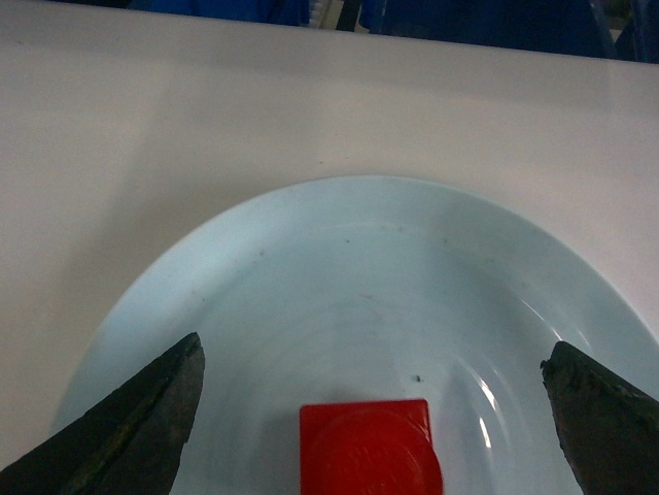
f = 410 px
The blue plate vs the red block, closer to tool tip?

The red block.

